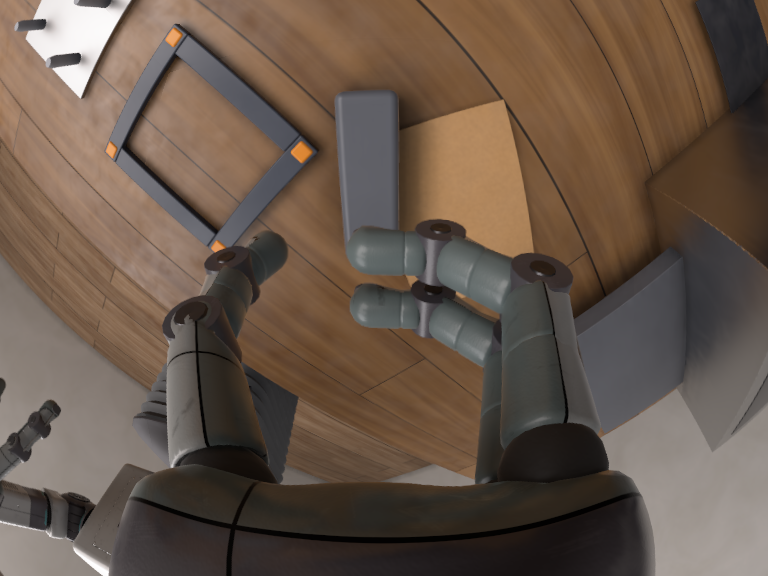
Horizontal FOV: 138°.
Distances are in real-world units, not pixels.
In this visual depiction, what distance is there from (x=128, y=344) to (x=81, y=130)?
1844 mm

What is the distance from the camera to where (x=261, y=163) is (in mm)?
298

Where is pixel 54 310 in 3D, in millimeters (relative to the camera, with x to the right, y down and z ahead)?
(-2320, 158, 1375)

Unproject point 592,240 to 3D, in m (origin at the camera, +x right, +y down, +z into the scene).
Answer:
(0.272, -0.062, 0.351)

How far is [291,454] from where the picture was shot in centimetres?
222.3

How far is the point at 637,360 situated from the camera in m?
0.410

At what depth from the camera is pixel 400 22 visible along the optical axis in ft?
0.720

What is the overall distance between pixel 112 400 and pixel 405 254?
8.070ft

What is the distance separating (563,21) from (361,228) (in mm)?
329

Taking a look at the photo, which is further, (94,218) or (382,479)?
(382,479)

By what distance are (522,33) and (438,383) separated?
498mm

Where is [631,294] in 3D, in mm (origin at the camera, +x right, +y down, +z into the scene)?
(329, 9, 335)

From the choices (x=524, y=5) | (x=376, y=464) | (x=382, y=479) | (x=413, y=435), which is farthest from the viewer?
(x=382, y=479)

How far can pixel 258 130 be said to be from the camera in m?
0.277

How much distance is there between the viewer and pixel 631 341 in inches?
14.99

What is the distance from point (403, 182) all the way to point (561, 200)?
0.613 ft

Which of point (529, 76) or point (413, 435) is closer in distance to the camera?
point (529, 76)

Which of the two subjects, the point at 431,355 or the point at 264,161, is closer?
the point at 264,161

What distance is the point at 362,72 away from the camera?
9.80 inches

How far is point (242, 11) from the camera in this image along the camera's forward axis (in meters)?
0.202

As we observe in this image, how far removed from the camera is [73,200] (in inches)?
11.62

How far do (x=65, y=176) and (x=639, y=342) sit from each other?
902 mm

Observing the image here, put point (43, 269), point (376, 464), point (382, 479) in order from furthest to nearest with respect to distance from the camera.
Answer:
point (382, 479) > point (376, 464) > point (43, 269)
